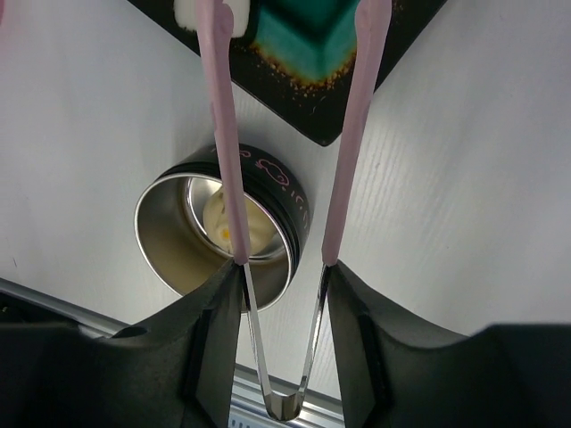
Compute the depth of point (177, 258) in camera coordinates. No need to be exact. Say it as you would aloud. Eleven inches
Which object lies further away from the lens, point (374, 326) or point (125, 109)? Point (125, 109)
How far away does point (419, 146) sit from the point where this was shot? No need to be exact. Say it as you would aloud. Nine inches
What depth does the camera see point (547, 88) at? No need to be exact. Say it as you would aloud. Eight inches
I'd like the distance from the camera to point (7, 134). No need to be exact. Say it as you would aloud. Thirteen inches
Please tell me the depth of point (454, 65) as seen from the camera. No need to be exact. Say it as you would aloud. Eight inches
